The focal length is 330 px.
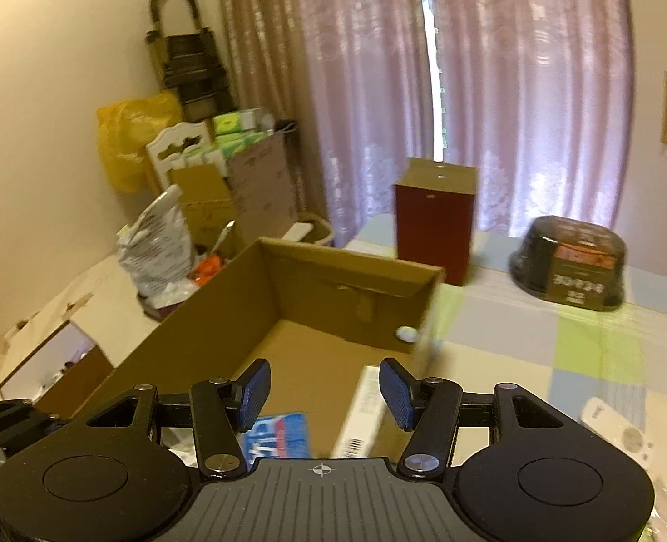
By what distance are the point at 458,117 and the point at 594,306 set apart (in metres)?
1.093

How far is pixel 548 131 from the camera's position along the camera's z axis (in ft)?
3.478

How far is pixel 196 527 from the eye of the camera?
38 mm

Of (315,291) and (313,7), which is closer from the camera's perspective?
(315,291)

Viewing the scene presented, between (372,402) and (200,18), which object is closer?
(372,402)

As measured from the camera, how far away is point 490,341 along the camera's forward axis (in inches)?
15.17

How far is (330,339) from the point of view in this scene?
418mm

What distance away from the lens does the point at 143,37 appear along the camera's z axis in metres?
1.131

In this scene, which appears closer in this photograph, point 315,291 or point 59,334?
point 315,291

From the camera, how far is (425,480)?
5.3 centimetres

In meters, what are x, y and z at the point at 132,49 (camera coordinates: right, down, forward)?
(-0.906, -1.036, 1.107)

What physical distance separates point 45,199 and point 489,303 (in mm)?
1522

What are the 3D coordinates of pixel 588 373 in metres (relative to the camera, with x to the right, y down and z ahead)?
(0.312, 0.121, 0.312)

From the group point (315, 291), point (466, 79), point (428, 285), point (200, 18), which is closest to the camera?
point (428, 285)

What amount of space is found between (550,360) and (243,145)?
105.4 cm

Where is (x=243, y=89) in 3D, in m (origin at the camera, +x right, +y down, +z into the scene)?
(-0.488, -1.014, 1.644)

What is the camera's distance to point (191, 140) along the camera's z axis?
126.7 cm

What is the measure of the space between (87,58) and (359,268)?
1512 millimetres

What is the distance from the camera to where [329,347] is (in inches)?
16.10

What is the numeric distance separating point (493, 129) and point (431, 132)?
268 mm

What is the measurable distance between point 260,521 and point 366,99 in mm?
1537

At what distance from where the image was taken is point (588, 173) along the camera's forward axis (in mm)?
1035

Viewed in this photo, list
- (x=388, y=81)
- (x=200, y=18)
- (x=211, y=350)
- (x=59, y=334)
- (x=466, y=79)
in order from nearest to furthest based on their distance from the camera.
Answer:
(x=211, y=350) < (x=59, y=334) < (x=466, y=79) < (x=388, y=81) < (x=200, y=18)
